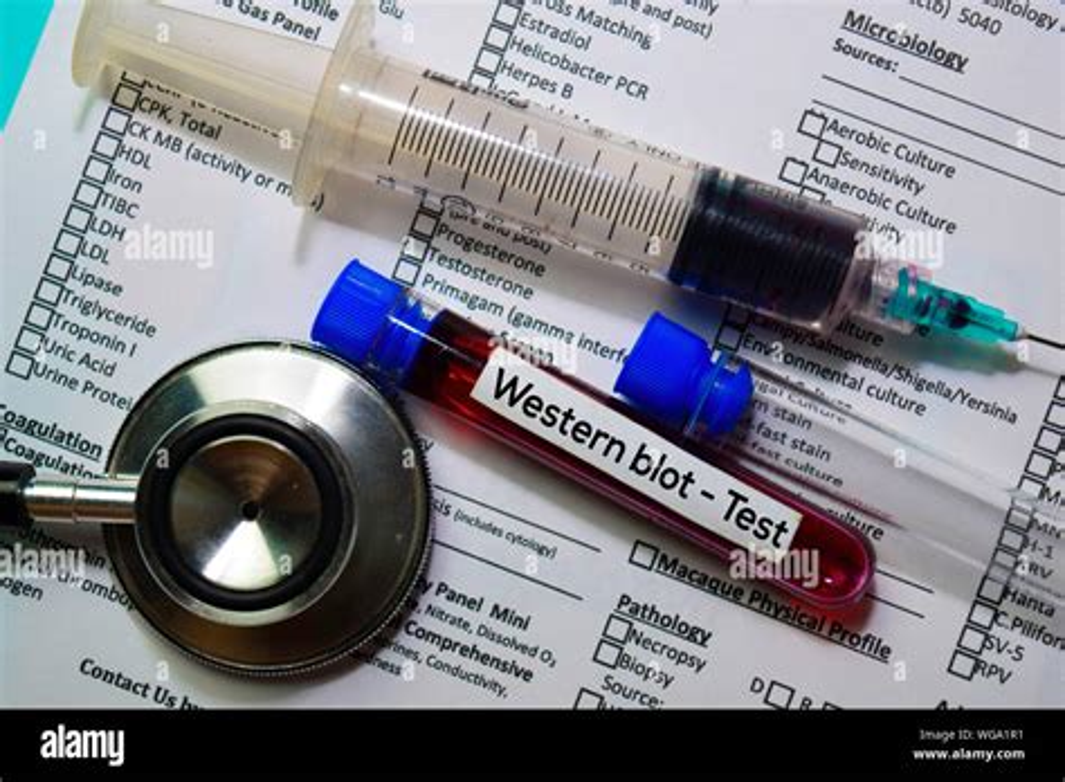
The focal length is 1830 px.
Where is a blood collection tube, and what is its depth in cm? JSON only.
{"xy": [596, 432], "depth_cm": 24.7}
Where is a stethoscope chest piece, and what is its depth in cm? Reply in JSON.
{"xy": [270, 508], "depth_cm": 25.0}
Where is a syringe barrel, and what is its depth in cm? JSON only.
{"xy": [583, 189], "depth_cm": 25.1}
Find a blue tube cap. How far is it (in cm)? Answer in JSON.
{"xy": [684, 380], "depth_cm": 24.5}
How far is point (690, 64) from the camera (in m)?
0.259
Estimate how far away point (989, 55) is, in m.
0.258
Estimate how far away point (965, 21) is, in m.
0.258
